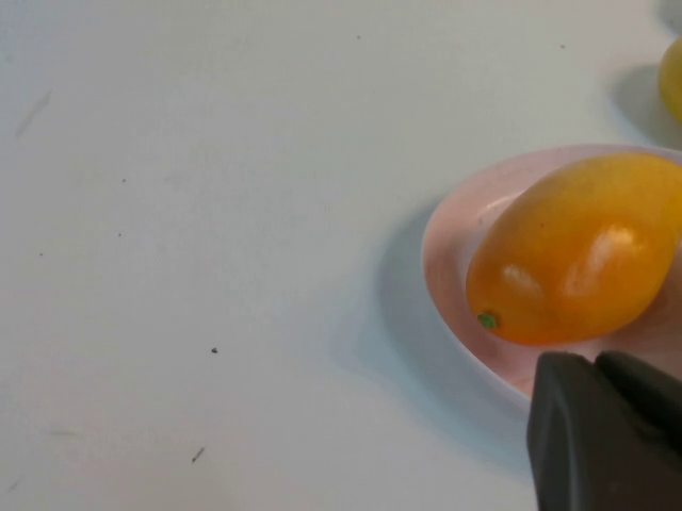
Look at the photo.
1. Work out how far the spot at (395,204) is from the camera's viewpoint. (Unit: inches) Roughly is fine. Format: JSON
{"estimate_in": 14}
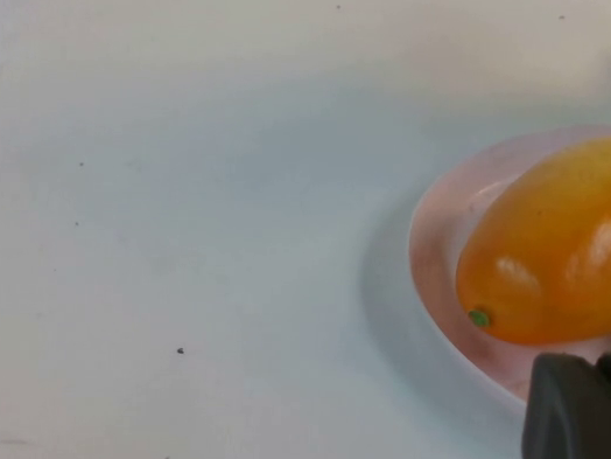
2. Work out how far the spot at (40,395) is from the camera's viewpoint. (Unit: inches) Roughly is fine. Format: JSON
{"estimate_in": 11}
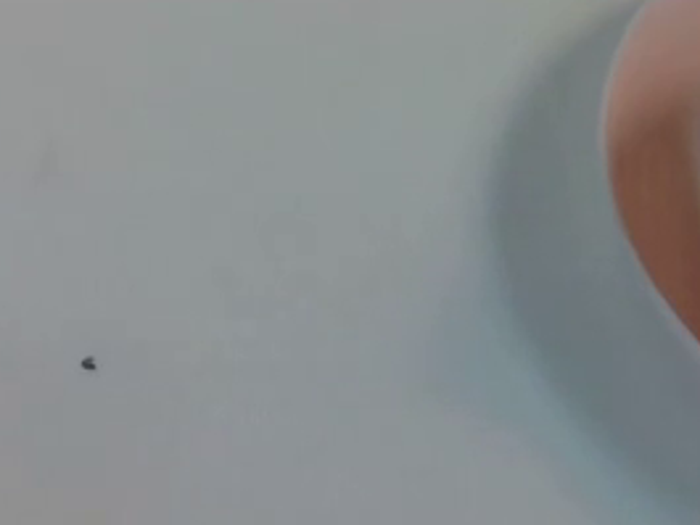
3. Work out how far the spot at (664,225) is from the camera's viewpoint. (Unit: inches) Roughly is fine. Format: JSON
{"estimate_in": 12}
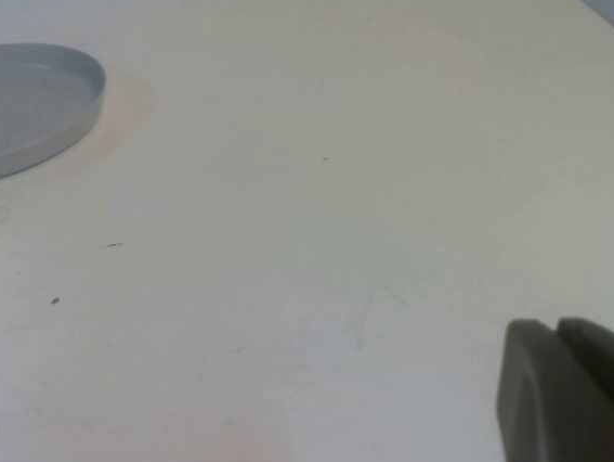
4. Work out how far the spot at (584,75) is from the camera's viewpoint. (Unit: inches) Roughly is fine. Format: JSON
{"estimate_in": 21}
